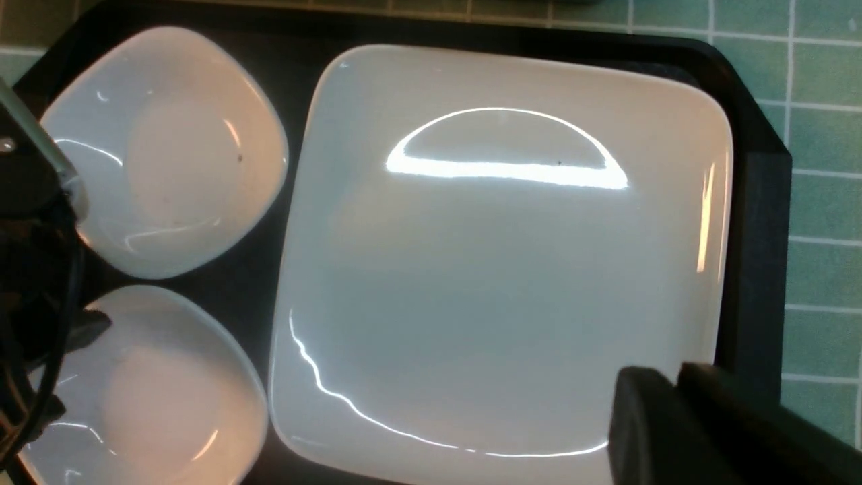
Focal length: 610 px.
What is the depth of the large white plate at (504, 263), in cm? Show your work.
True size ≈ 24.2 cm
Edges: (284, 250), (720, 298)
Apparent size = sqrt((720 - 284)^2 + (298 - 250)^2) = 439 px
Depth = focal length * true size / apparent size = 610 * 24.2 / 439 = 33.6 cm
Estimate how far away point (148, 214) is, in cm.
35.3
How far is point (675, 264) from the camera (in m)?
0.34
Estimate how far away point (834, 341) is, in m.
0.35
